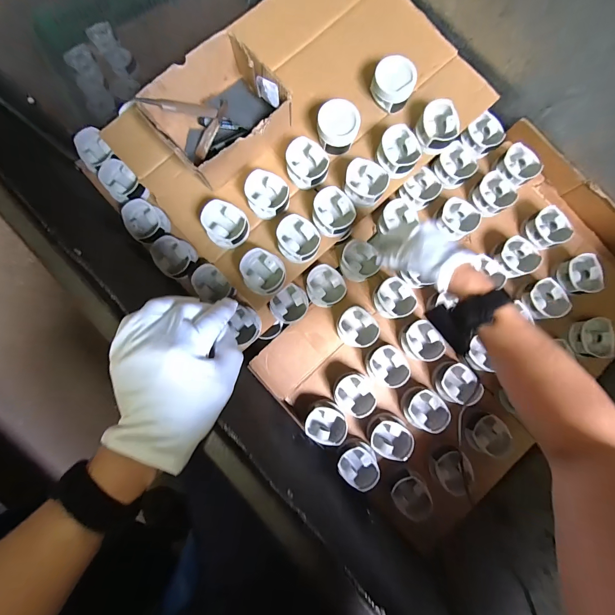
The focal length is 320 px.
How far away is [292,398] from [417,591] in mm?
337

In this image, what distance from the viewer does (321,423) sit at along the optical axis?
0.61m

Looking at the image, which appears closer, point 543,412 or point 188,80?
point 543,412

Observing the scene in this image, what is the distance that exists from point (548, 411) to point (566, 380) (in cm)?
3.7

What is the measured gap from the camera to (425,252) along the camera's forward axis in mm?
405

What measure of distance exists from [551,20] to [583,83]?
0.11 meters

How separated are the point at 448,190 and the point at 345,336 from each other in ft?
1.22

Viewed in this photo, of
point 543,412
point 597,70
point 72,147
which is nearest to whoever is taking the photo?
point 543,412

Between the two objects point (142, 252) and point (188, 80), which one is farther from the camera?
point (142, 252)

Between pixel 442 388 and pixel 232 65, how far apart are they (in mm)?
713

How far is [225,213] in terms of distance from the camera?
565 mm

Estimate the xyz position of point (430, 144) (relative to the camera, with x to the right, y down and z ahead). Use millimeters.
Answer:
(224, -298, 583)

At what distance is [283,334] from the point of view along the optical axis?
64.0 cm

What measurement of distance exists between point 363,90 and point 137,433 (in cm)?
67.5

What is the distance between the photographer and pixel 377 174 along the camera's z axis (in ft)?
1.90

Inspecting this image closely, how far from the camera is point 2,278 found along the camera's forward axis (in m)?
0.99

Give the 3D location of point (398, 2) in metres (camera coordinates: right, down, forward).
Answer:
(0.175, -0.583, 0.610)

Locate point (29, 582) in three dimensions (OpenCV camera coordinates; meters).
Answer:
(-0.174, 0.172, 0.200)

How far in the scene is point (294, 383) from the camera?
2.072ft

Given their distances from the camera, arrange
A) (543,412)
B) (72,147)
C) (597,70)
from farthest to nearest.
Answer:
(72,147), (597,70), (543,412)

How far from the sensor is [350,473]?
0.59m

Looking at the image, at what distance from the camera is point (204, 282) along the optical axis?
0.62 meters

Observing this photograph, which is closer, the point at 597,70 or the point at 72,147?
the point at 597,70
